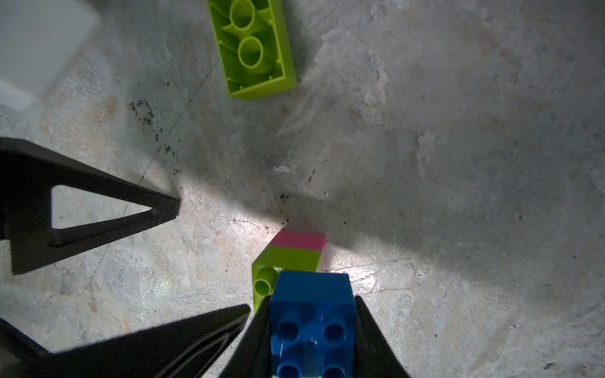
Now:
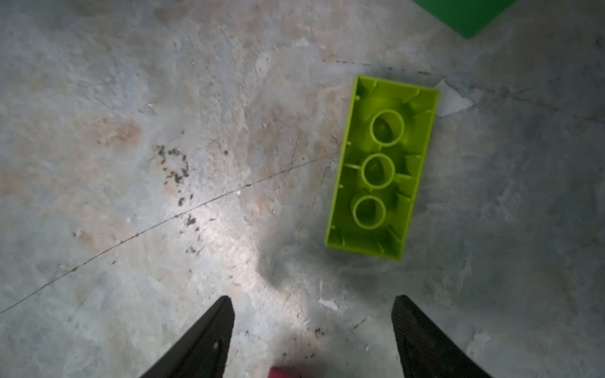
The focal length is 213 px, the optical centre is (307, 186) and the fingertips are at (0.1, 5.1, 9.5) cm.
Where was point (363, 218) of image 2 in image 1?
[249, 61]
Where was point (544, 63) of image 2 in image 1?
out of view
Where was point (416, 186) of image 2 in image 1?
[272, 9]
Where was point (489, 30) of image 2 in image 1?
out of view
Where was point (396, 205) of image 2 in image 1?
[269, 36]
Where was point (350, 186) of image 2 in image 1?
[230, 38]
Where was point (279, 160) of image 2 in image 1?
[201, 67]
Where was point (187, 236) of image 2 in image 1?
[169, 162]
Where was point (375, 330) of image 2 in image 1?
[327, 175]
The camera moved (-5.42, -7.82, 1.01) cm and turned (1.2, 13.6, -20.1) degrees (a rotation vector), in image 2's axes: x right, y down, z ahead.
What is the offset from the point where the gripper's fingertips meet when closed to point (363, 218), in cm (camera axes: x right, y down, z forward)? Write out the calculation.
In image 1: (249, 61)
Lens distortion: small
Corrected for the turn = (249, 61) rotated by (-1.2, -13.6, 20.1) degrees = (243, 36)
Disparity in y = 36 - 218 = -182 px
Pixels from centre = 36 - 186 = -150 px
Depth = (focal length · move down - pixels from centre · move ahead) / disparity = (213 · (-7.82) - (-150) · 1.01) / (-182) = (-1665.66 - (-151.5)) / (-182) = -1514.16 / (-182) = 8.3 cm
Right of the camera = (x - centre x) · depth / focal length = (363 - 307) · 8.3 / 213 = 2.2 cm
Down from the camera = (y - centre y) · depth / focal length = (218 - 186) · 8.3 / 213 = 1.2 cm
From the fingertips = (right, down, depth) - fingertips = (2.2, 1.2, 8.3) - (0.1, 5.1, 9.5) = (2.1, -3.9, -1.2) cm
Between the fingers? no
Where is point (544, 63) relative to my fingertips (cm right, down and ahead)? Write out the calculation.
In image 1: out of view, so can't triangulate
Depth ≈ 9.6 cm
Right of the camera ≈ 10.8 cm
Down from the camera ≈ -5.2 cm
From the fingertips = (right, down, depth) - fingertips = (10.8, -5.2, 9.6) - (0.1, 5.1, 9.5) = (10.7, -10.3, 0.1) cm
Between the fingers? no
